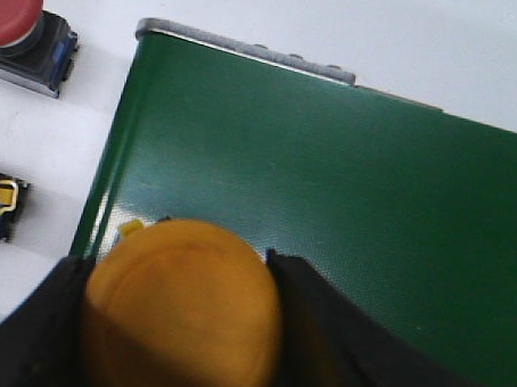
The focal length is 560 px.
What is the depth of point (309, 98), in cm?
19.8
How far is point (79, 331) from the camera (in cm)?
10.4
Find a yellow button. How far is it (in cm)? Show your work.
Location: (180, 321)
Endpoints: (81, 329), (280, 329)
Size in pixels = 280 − 81 = 199 px
Real size ≈ 3.7 cm
Depth = focal length × real size ÷ size in pixels = 560 × 3.7 ÷ 199 = 10.4 cm
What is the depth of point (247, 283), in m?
0.104
